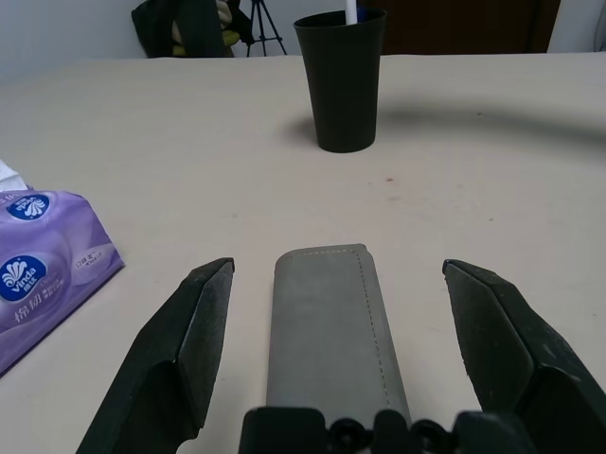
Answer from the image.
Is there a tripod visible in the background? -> Yes, there is.
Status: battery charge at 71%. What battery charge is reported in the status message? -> 71%
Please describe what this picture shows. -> A grey case with visible stitching lies on a pale tabletop between two dark gripper fingers, with a purple packet to the left and a black cup further back.
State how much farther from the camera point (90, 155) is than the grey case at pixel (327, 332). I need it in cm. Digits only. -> 28
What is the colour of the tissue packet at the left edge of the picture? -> Purple
